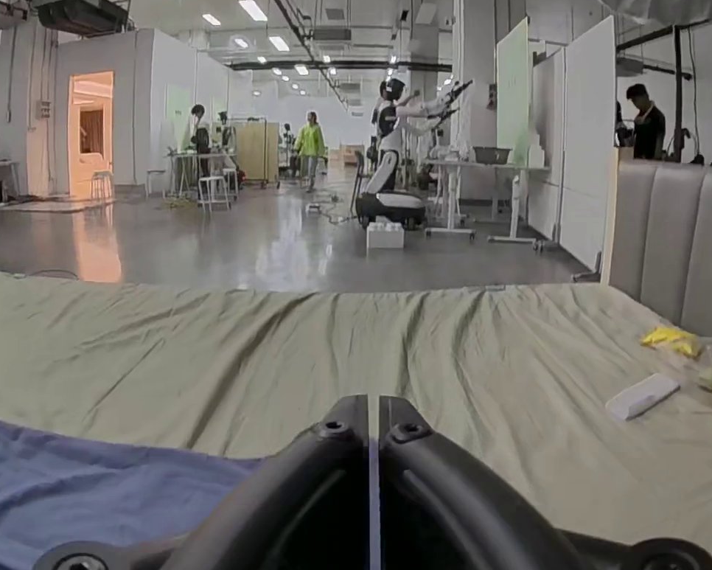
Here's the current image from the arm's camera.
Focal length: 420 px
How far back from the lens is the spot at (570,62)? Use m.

~2.712 m.

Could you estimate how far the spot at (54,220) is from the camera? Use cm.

~466.3 cm.

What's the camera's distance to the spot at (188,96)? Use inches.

~269.3 in.

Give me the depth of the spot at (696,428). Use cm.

~44.5 cm.

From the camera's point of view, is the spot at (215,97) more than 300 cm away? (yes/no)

Yes.

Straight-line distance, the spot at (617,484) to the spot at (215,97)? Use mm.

~7941 mm.

